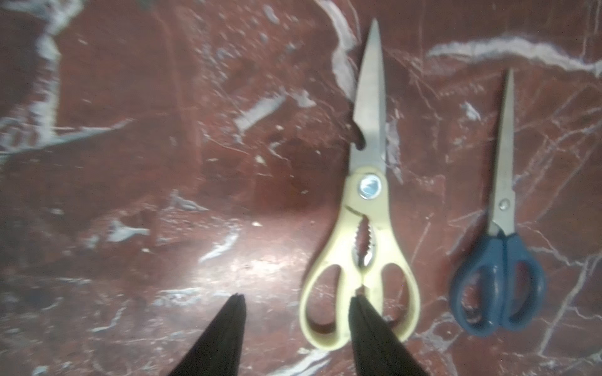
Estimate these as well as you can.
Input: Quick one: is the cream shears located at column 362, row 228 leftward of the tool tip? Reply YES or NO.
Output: NO
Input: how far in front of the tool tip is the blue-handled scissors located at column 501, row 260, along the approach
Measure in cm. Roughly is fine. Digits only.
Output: 5
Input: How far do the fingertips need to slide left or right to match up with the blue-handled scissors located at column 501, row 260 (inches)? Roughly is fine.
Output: 5 to the right
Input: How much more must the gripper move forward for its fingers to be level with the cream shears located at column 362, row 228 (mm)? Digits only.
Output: 56
